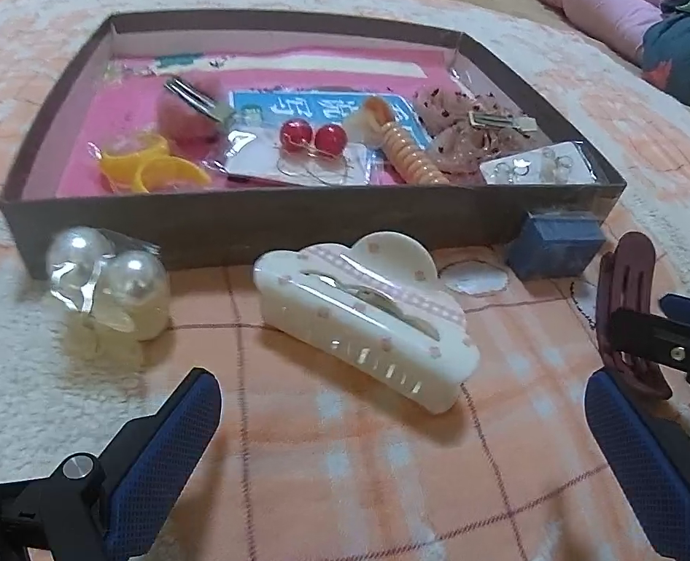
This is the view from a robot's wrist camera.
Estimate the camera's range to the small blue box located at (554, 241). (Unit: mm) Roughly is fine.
Roughly 182 millimetres

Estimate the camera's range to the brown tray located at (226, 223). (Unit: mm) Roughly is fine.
Roughly 159 millimetres

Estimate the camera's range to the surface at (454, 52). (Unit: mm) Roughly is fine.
Roughly 355 millimetres

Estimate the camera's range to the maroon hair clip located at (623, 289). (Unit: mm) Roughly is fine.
Roughly 194 millimetres

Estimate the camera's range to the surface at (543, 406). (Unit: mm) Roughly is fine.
Roughly 148 millimetres

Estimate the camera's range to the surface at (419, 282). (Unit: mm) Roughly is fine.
Roughly 147 millimetres

